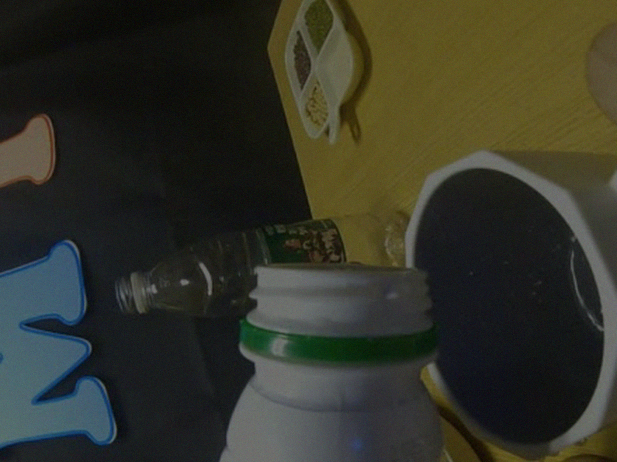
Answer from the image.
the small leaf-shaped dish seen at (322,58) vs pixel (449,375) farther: small leaf-shaped dish seen at (322,58)
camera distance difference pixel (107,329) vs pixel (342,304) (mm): 515
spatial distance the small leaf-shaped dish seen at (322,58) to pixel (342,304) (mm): 439
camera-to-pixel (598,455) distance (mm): 181
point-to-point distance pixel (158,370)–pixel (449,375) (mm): 539
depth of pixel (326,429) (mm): 77
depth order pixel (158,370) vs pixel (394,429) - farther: pixel (158,370)
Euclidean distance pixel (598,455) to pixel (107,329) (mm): 610
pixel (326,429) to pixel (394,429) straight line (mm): 14
